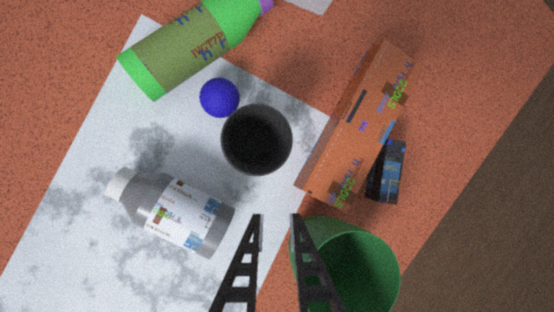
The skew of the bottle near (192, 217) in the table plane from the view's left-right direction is 29°.
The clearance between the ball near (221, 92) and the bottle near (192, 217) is 69 millimetres.
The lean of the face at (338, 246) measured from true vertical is 90°.
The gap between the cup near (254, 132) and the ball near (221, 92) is 9 millimetres.
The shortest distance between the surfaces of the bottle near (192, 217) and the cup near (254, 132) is 40 millimetres.
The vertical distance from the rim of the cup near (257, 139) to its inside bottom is 76 millimetres.
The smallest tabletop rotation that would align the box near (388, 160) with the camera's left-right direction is 81°.
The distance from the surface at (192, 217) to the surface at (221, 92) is 117 millimetres.
